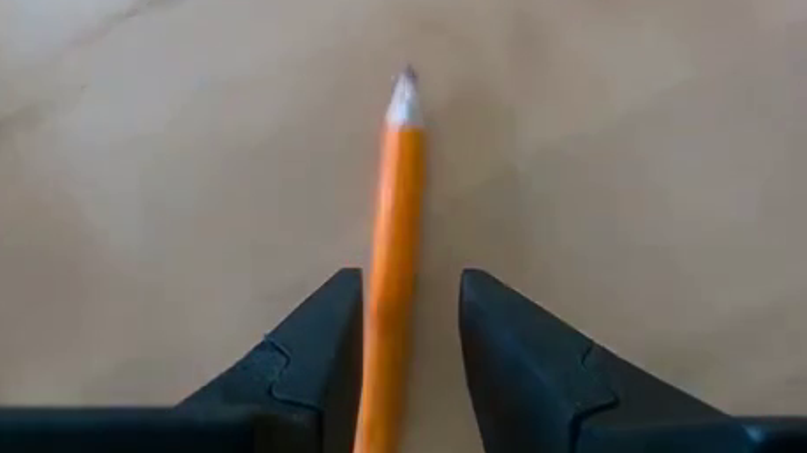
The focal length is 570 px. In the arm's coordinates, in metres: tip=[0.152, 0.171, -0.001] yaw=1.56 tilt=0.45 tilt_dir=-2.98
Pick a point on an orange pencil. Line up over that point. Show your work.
Orange pencil: at (397, 214)
Spot straight below the gripper: (419, 297)
Offset right in the picture ≈ -0.004 m
Offset up in the picture ≈ 0.017 m
Picture right, in the arm's axes = (cos(yaw), sin(yaw)) = (cos(1.56), sin(1.56)) = (0.011, 1.000)
Picture up, in the arm's axes = (-sin(yaw), cos(yaw)) = (-1.000, 0.011)
Move = offset right × picture right + offset up × picture up = -0.004 × (0.011, 1.000) + 0.017 × (-1.000, 0.011) = (-0.017, -0.004) m
Target = tip + move = (0.152, 0.171) + (-0.017, -0.004) = (0.135, 0.167) m
Distance to move = √((-0.017)² + (-0.004)²) = 0.017 m
Lined up before moving (within 0.02 m)? 0.017 < 0.02, so yes
